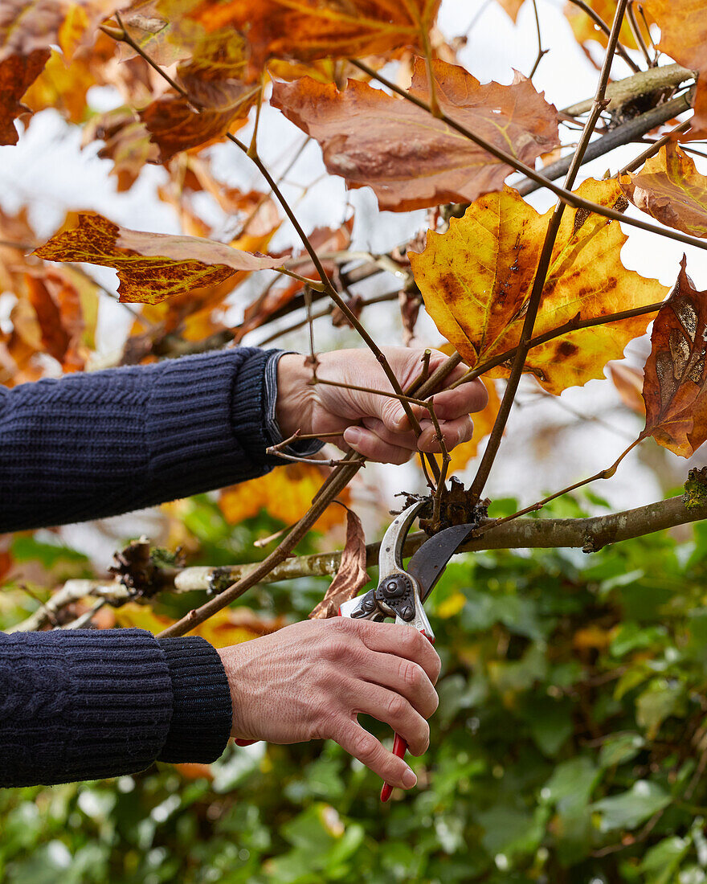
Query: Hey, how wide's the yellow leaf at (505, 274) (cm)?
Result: Around 16.3 cm.
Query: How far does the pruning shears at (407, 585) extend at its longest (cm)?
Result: Around 21.5 cm.
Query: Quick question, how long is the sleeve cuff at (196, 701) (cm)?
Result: Around 9.1 cm.
